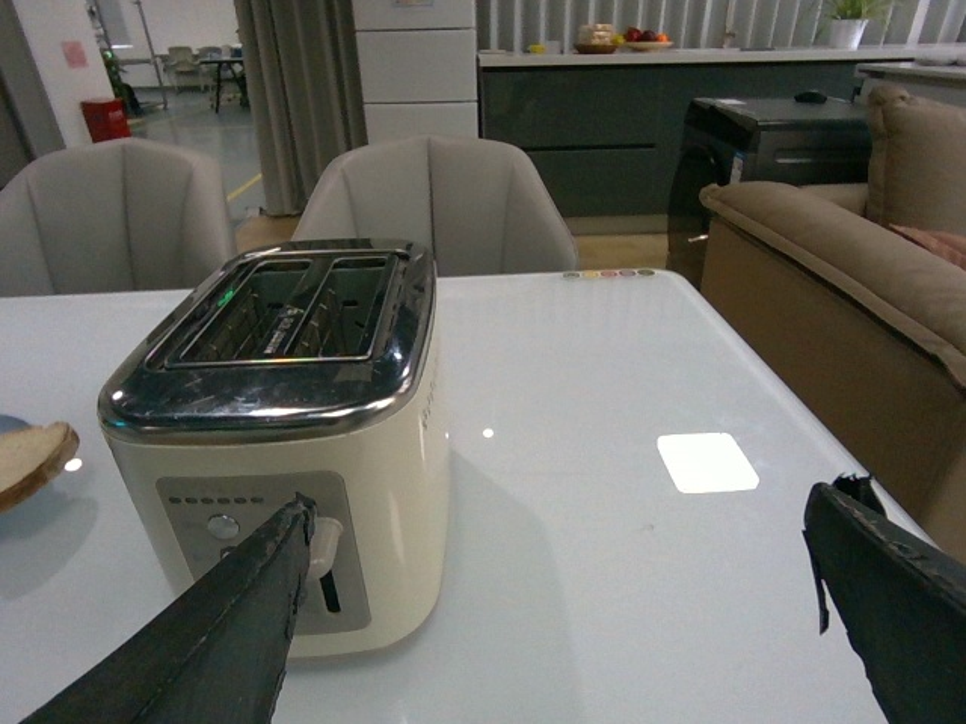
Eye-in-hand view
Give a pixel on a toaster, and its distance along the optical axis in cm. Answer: 279,438, 25 centimeters
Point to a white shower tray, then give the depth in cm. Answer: I don't see a white shower tray.
